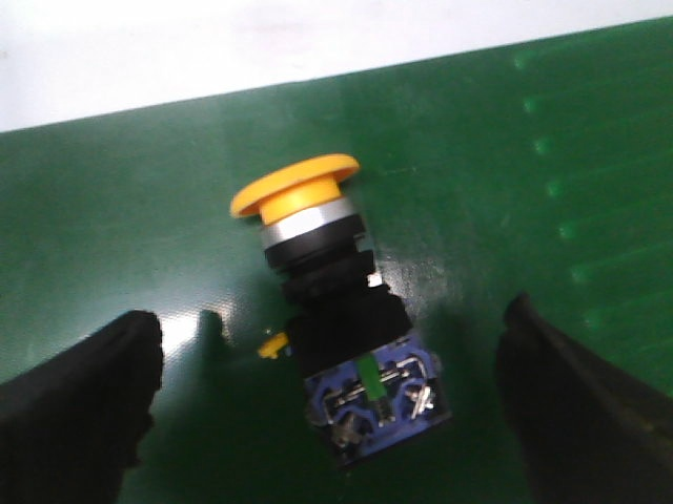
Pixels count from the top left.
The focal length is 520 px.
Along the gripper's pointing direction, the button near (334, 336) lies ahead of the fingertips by 0.026 metres.
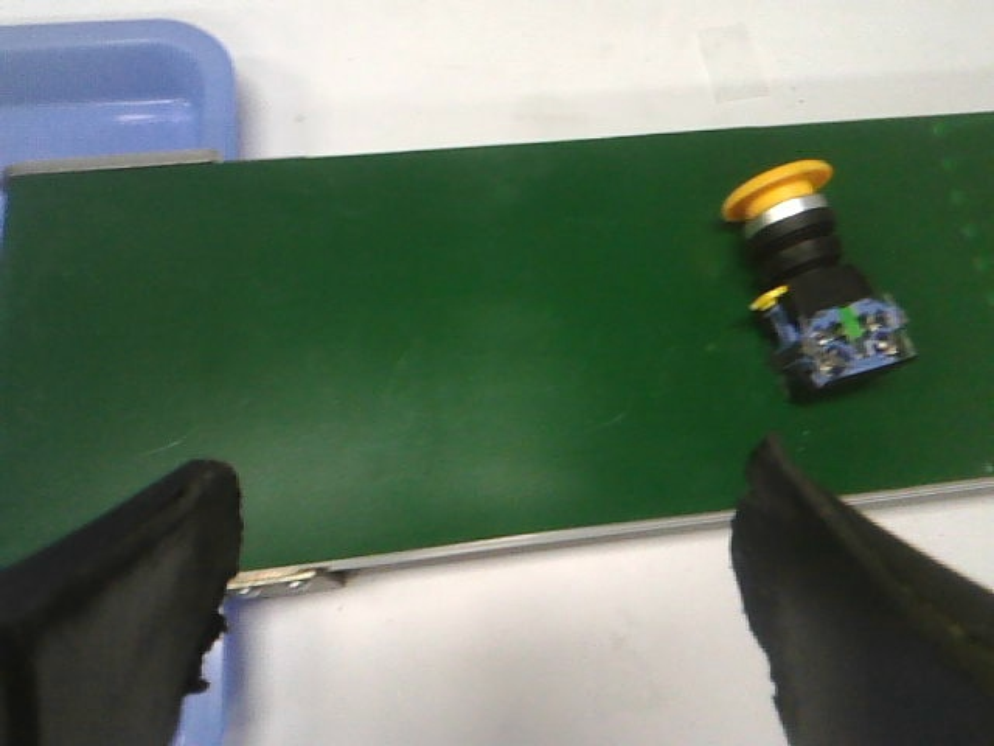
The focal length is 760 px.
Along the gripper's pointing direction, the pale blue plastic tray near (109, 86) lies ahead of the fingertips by 0.284 metres.
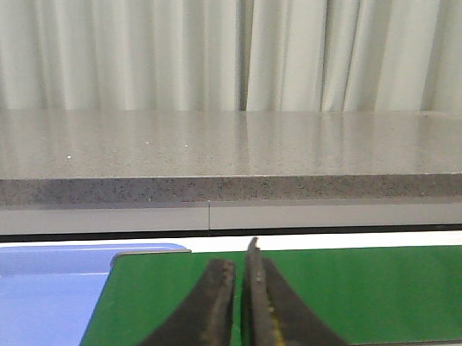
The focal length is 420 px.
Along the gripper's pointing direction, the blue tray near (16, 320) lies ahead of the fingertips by 0.267 metres.
